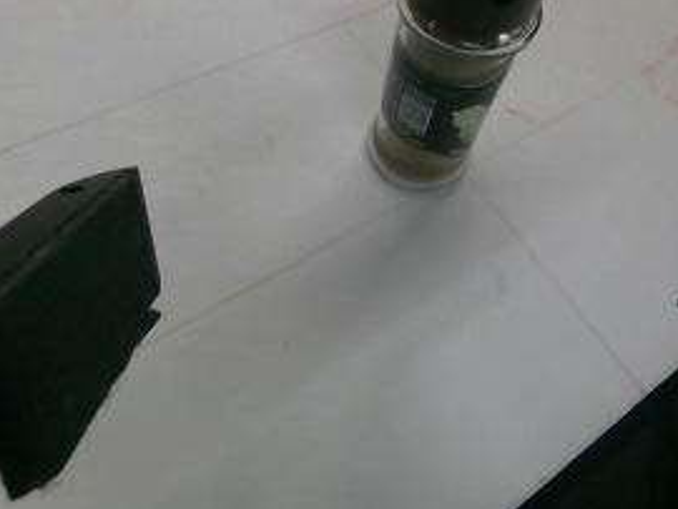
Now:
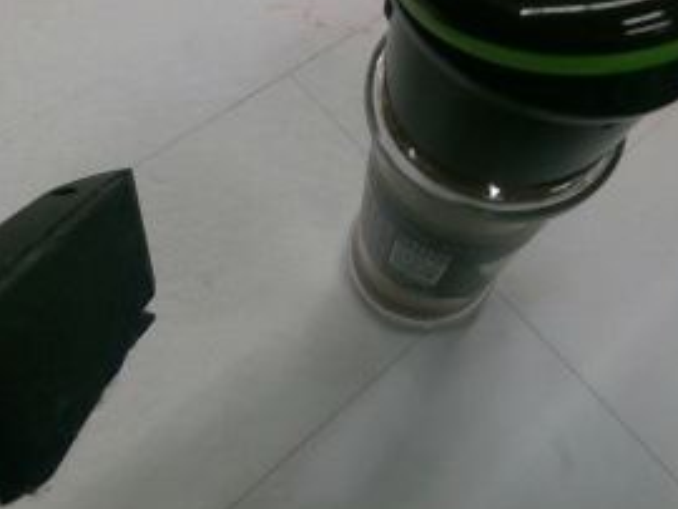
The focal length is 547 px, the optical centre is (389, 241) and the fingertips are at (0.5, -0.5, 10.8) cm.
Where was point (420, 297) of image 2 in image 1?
[415, 149]
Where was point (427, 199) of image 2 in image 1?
[425, 47]
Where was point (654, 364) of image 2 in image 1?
[577, 241]
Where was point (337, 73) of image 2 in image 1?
[376, 27]
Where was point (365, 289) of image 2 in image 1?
[378, 156]
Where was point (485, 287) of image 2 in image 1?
[463, 157]
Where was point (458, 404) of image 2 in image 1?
[433, 243]
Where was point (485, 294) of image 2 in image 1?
[463, 169]
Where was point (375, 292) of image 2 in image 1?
[385, 155]
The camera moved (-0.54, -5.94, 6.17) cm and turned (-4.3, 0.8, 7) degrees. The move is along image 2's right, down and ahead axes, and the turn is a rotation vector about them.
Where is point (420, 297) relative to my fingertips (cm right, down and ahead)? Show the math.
Same point in image 1: (415, 149)
Lens distortion: small
Corrected for the turn = (415, 149) rotated by (4.3, -0.8, -7) degrees = (394, 104)
Parallax in y = 104 − 297 = -193 px
Pixels from centre = 104 − 241 = -137 px
Depth = (focal length × move down − pixels from centre × move ahead) / parallax = (547 × (-5.94) − (-137) × 6.17) / (-193) = (-3249.18 − (-845.29)) / (-193) = -2403.89 / (-193) = 12.5 cm
Right of the camera = (x − centre x) × depth / focal length = (420 − 389) × 12.5 / 547 = 0.7 cm
Down from the camera = (y − centre y) × depth / focal length = (297 − 241) × 12.5 / 547 = 1.3 cm
Offset = (right, down, depth) − fingertips = (0.7, 1.3, 12.5) − (0.5, -0.5, 10.8) = (0.2, 1.8, 1.7) cm
If I closed now, would that point be between the fingertips? no
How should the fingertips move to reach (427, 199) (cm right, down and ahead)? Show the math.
Same point in image 1: (425, 47)
Lens distortion: small
Corrected for the turn = (425, 47) rotated by (4.3, -0.8, -7) degrees = (391, -3)
Parallax in y = -3 − 199 = -202 px
Pixels from centre = -3 − 241 = -244 px
Depth = (focal length × move down − pixels from centre × move ahead) / parallax = (547 × (-5.94) − (-244) × 6.17) / (-202) = (-3249.18 − (-1505.48)) / (-202) = -1743.7 / (-202) = 8.6 cm
Right of the camera = (x − centre x) × depth / focal length = (427 − 389) × 8.6 / 547 = 0.6 cm
Down from the camera = (y − centre y) × depth / focal length = (199 − 241) × 8.6 / 547 = -0.7 cm
Offset = (right, down, depth) − fingertips = (0.6, -0.7, 8.6) − (0.5, -0.5, 10.8) = (0.1, -0.2, -2.2) cm
If I closed now, would that point be between the fingertips? yes
